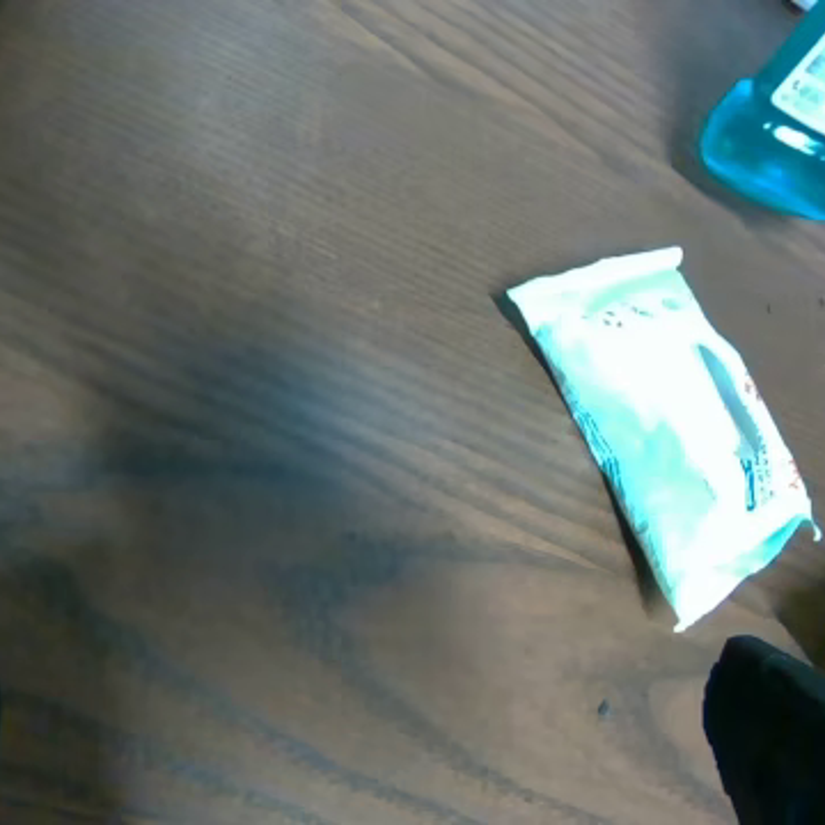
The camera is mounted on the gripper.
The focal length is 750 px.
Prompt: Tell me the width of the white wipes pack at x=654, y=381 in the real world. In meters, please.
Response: 0.057

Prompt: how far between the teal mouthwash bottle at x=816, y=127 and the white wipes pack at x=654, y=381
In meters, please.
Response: 0.144

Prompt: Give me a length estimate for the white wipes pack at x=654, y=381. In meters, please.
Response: 0.115

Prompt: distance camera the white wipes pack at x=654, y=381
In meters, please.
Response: 0.241

